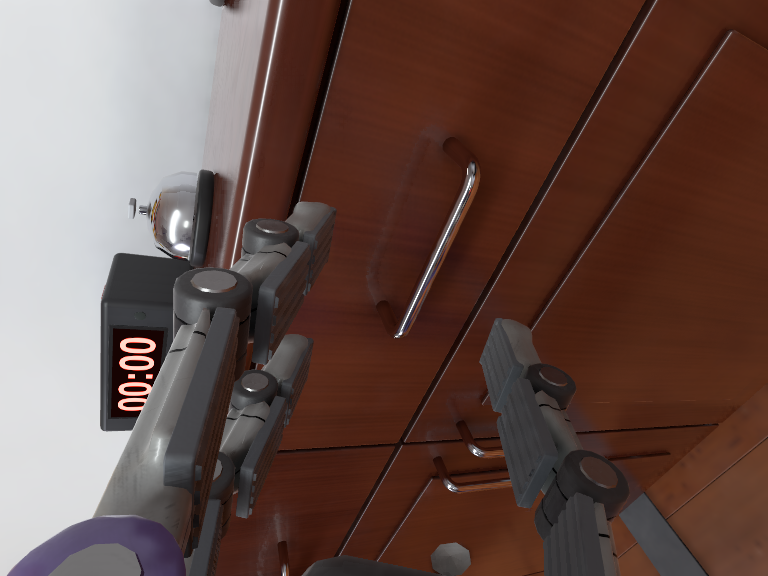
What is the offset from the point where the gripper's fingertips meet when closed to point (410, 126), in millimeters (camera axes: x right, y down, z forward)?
(8, -109, 92)

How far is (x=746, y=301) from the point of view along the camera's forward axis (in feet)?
1.517

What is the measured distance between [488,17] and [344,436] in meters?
0.337

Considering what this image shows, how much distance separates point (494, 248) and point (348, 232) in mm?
110

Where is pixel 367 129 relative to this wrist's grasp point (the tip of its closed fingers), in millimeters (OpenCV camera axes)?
(-15, -105, 86)

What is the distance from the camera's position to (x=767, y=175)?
1.150ft

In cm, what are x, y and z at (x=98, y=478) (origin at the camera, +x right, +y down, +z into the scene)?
(-66.9, 44.6, 105.0)

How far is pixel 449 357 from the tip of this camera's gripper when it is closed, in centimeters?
24.2

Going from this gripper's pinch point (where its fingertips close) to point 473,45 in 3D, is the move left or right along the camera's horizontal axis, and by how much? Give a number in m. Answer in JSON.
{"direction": "right", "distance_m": 0.039}

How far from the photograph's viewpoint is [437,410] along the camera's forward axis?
1.395ft

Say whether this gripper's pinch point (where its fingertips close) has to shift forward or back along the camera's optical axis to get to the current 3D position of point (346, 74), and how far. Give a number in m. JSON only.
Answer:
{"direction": "forward", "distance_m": 0.066}

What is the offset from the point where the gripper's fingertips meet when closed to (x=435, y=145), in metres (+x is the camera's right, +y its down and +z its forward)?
(0.023, -0.102, 0.103)

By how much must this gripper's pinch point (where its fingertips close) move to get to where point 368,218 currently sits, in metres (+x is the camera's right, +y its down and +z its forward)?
(-0.016, -0.063, 0.120)

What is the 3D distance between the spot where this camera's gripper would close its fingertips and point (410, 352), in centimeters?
21.2

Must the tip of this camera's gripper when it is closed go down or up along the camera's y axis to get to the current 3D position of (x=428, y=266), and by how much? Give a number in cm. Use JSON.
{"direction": "up", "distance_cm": 3.3}

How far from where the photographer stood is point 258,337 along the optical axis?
0.325 ft

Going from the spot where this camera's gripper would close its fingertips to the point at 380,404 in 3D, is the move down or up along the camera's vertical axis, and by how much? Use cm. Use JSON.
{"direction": "down", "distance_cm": 8.2}

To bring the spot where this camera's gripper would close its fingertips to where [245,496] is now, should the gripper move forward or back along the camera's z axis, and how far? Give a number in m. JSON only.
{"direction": "back", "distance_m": 0.031}

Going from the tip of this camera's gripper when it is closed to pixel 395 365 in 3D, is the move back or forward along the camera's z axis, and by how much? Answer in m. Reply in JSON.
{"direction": "forward", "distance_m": 0.213}

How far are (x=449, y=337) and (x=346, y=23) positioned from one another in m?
0.237
